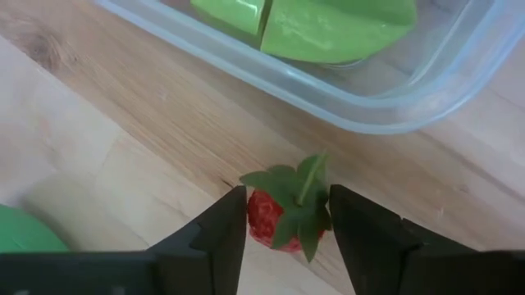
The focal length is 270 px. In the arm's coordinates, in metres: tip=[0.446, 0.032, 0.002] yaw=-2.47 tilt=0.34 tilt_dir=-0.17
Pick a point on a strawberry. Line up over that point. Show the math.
Strawberry: pixel (289, 216)
Where the gripper would land: (289, 194)
Error right in the image ≈ 0.001 m
Error up in the image ≈ -0.003 m
Image right, in the arm's axes = (cos(yaw), sin(yaw)) = (cos(-2.47), sin(-2.47)) = (-0.783, -0.622)
Image up, in the arm's axes = (-sin(yaw), cos(yaw)) = (0.622, -0.783)
Move = error right * image right + error up * image up = 0.001 * (-0.783, -0.622) + (-0.003) * (0.622, -0.783) = (-0.003, 0.002) m
Goal = tip + move = (0.446, 0.032) + (-0.003, 0.002) = (0.443, 0.034) m
Length of the move = sqrt((-0.003)^2 + 0.002^2) = 0.004 m
Lined up to begin with (within 0.02 m)? 0.004 < 0.02, so yes
